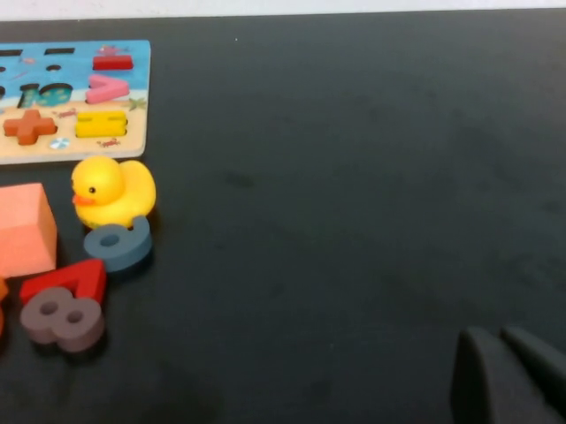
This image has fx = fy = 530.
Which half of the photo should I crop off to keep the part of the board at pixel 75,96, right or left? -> Right.
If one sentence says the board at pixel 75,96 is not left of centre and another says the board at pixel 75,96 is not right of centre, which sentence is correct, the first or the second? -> The second.
